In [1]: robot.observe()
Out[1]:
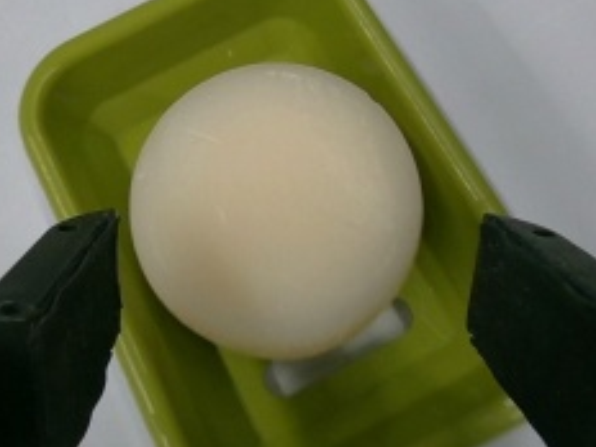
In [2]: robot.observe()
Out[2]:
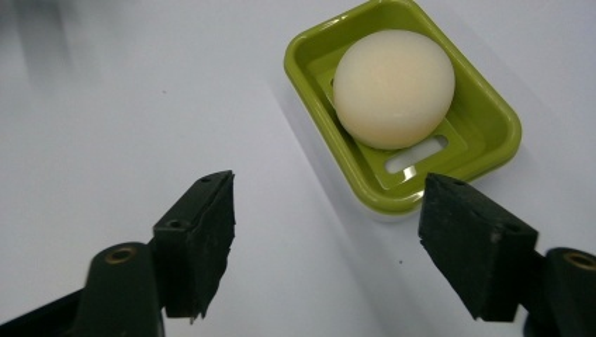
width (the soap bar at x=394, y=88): 65 mm
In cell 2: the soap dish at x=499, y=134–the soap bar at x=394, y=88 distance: 62 mm
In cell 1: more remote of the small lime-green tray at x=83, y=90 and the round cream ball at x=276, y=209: the small lime-green tray
